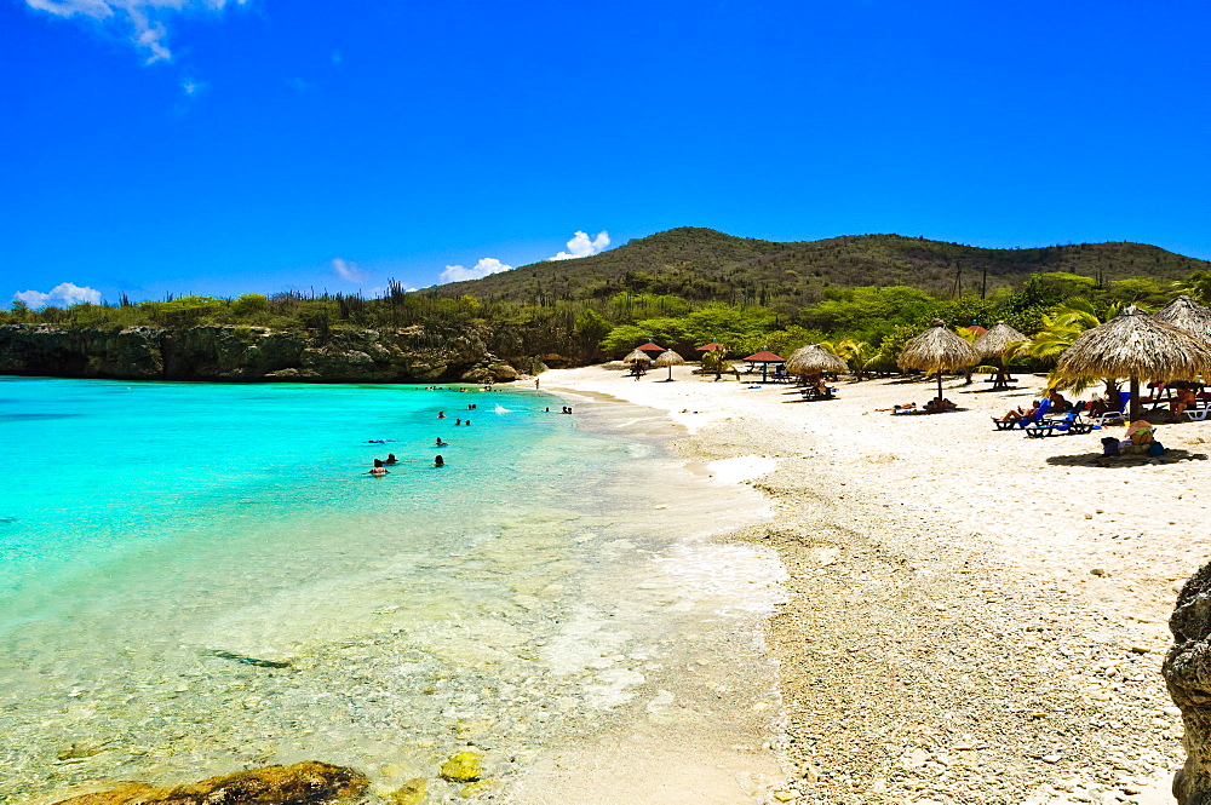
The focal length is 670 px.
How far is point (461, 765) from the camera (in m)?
3.639
